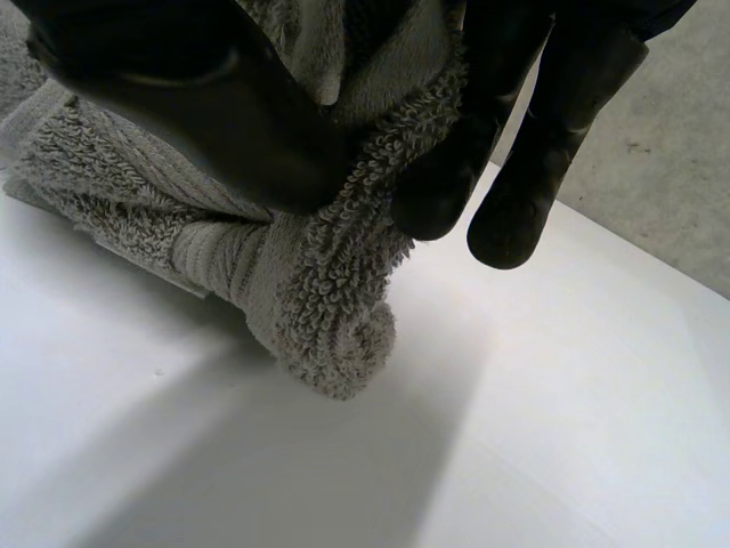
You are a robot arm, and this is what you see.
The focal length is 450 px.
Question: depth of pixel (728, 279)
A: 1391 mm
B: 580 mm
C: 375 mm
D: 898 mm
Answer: B

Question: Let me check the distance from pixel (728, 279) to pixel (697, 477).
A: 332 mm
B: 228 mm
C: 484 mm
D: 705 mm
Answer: C

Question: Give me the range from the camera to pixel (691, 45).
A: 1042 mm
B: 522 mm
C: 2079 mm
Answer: B

